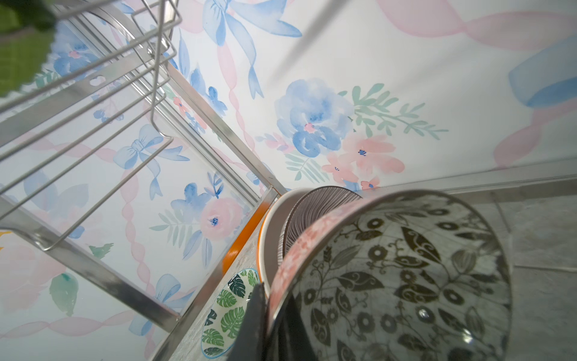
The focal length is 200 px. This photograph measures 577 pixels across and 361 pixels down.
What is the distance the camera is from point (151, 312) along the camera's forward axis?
6.46 inches

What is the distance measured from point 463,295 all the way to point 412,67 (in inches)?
8.75

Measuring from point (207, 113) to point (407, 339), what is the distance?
0.767 ft

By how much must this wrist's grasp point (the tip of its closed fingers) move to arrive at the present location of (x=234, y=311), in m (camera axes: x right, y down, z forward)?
(-0.065, 0.162, 0.258)

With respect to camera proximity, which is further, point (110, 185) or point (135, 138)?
point (135, 138)

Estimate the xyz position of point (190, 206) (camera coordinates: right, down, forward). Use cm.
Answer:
(-25.7, 7.5, 63.2)

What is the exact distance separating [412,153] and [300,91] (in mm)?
191

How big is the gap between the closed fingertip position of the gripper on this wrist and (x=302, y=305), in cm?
1.8

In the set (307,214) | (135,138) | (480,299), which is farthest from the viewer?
(135,138)

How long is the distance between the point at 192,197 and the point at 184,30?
41.5 cm

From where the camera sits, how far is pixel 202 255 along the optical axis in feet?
2.06

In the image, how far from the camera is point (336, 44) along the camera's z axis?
0.838 feet

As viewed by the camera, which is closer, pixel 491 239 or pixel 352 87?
pixel 491 239

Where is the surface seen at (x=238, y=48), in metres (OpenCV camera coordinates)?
(-0.059, -0.212, 0.345)

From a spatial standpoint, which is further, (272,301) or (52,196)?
(52,196)

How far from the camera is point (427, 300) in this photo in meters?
0.11

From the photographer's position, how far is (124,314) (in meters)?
0.51

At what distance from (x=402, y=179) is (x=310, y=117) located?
18.0 centimetres

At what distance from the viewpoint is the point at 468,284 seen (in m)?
0.10

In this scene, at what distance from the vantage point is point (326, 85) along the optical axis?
0.982 ft

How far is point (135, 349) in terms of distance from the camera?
0.51 m

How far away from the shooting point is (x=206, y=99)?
0.50 m

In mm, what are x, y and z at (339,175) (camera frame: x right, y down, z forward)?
(134, -9, 408)

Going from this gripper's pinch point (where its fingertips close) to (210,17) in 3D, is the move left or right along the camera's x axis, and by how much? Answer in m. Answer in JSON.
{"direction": "left", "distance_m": 0.103}

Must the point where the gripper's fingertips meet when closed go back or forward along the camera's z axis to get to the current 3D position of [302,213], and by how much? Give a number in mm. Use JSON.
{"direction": "forward", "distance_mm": 81}

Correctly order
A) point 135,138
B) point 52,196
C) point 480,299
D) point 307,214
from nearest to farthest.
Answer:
point 480,299
point 307,214
point 52,196
point 135,138

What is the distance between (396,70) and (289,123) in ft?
0.64
